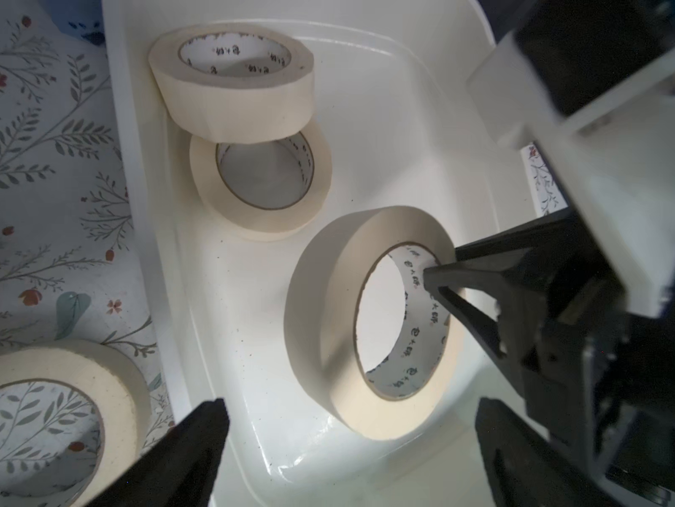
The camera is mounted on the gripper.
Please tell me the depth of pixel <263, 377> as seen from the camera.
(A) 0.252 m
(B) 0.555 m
A
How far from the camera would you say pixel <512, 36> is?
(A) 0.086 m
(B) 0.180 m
A
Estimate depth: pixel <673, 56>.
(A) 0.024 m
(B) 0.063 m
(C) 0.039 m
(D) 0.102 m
B
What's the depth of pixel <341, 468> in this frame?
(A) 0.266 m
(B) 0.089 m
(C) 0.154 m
A
